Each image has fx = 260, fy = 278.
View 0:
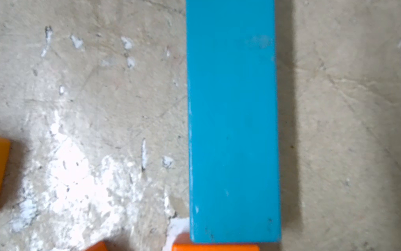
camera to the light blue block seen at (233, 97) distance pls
8.6 centimetres
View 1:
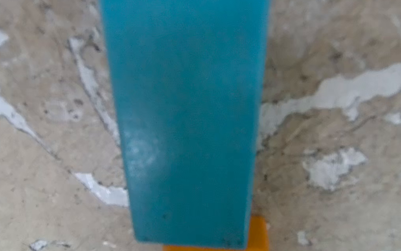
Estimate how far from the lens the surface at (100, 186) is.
8.1 centimetres
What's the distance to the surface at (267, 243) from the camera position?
6.9 centimetres
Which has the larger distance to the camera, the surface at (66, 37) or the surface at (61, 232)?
the surface at (61, 232)
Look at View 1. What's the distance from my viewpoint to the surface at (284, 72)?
6.2 centimetres
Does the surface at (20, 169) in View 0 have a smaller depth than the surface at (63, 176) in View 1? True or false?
false
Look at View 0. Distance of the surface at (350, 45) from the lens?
9.9 centimetres
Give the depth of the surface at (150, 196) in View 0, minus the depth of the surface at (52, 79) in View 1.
3.0 centimetres
